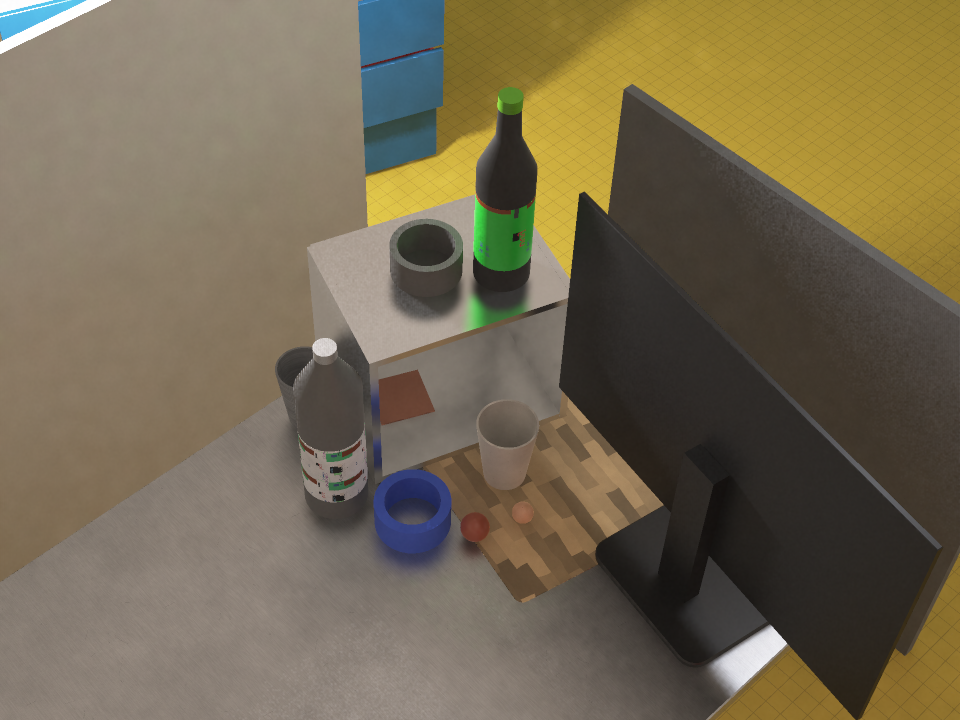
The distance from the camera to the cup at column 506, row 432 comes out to 2.10 meters.
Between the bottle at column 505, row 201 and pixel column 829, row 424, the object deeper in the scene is pixel column 829, row 424.
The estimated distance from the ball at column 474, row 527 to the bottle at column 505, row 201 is 0.45 meters.
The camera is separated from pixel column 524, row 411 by 2.06 meters.
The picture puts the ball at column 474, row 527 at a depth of 2.02 meters.
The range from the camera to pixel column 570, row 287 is 1.93 meters.
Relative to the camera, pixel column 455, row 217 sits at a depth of 2.07 meters.
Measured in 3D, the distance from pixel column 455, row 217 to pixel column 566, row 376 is 0.27 meters.
